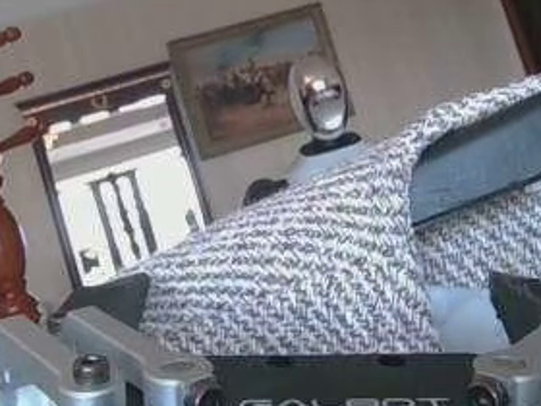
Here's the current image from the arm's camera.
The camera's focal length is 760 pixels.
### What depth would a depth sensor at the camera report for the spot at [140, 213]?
3.63m

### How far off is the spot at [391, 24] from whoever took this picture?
3.90m

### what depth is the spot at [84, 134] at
3.60m

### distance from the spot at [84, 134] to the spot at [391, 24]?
1.66m

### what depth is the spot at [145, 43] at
3.72m

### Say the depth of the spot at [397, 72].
3.90m

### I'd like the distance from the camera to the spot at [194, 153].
3.69m

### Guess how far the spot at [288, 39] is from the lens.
3.81m

